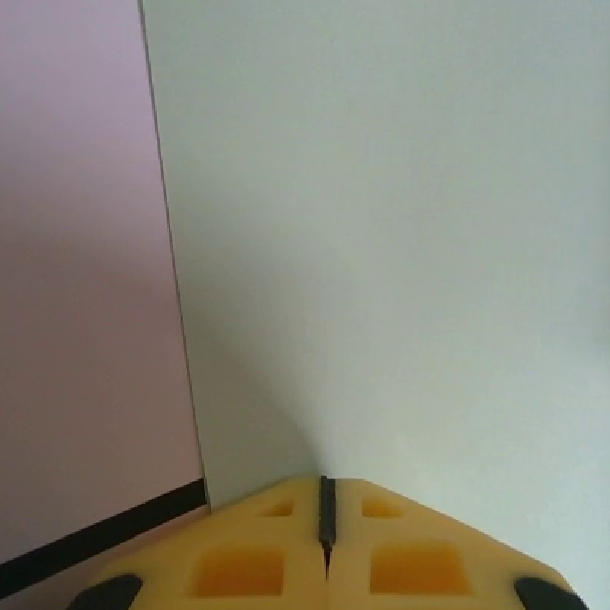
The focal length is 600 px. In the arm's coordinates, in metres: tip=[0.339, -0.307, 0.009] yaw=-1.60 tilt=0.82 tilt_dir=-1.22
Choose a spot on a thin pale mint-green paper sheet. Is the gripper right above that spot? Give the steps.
Thin pale mint-green paper sheet: at (397, 225)
Spot straight below the gripper: (314, 501)
Gap right in the image ~ 0.018 m
Gap up in the image ~ 0.043 m
Image right, in the arm's axes = (cos(yaw), sin(yaw)) = (cos(-1.60), sin(-1.60)) = (-0.029, -1.000)
Image up, in the arm's axes = (-sin(yaw), cos(yaw)) = (1.000, -0.029)
Move = gap right * image right + gap up * image up = 0.018 * (-0.029, -1.000) + 0.043 * (1.000, -0.029) = (0.042, -0.019) m
Target = tip + move = (0.339, -0.307) + (0.042, -0.019) = (0.381, -0.326) m
Length of the move = sqrt(0.042**2 + (-0.019)**2) = 0.046 m
Lined up (within 0.02 m)? 0.046 >= 0.02, so no
